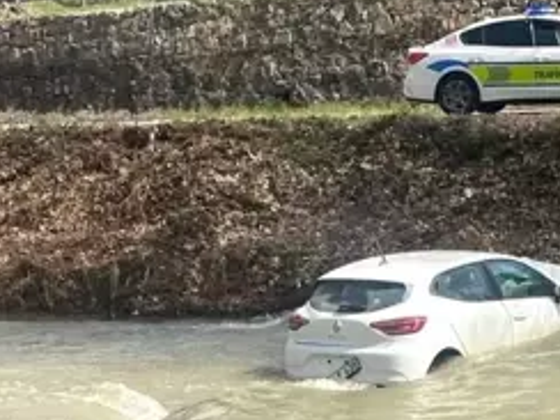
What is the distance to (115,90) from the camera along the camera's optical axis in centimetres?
3455

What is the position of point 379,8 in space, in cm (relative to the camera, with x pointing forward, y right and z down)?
(3092, 209, -425)

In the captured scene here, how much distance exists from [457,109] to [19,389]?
1130cm

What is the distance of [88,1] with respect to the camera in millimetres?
40176

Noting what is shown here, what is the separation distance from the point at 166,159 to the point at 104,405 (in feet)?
31.8

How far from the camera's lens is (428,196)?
2120cm

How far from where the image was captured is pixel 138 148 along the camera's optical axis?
79.4 ft

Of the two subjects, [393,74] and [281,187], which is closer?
[281,187]

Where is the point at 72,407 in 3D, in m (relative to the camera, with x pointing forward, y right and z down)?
(14.26, -2.08, 1.97)

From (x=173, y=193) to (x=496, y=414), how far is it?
1085 cm

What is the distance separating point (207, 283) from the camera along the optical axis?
2028cm

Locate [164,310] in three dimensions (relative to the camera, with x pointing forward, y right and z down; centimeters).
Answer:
(2013, -163, 142)

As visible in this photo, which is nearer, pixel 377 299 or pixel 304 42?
pixel 377 299

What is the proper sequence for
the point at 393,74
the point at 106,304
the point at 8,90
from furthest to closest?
the point at 8,90 > the point at 393,74 > the point at 106,304

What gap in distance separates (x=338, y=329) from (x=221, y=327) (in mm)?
5321

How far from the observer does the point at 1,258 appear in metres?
22.1

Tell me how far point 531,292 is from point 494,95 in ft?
31.8

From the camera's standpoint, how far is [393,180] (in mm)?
21724

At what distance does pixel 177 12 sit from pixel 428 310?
21363mm

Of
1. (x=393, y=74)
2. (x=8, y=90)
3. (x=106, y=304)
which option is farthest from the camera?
(x=8, y=90)

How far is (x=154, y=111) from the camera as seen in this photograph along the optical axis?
108 feet

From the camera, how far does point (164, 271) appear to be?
67.7ft
